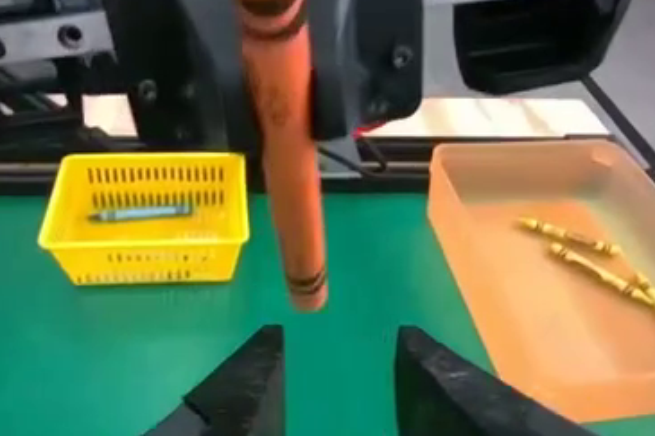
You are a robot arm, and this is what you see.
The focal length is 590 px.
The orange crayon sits 3.8 in from the camera.
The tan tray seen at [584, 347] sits 17.7 in from the camera.
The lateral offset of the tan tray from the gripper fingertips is 8.3 in to the right.
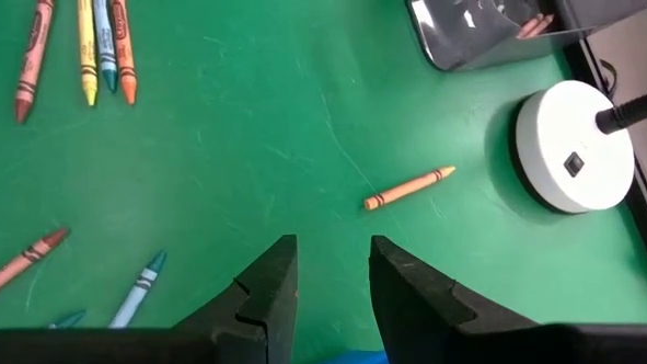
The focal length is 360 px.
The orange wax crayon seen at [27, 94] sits 8.4 in from the camera.
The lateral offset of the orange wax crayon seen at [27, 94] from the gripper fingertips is 7.1 in to the left.
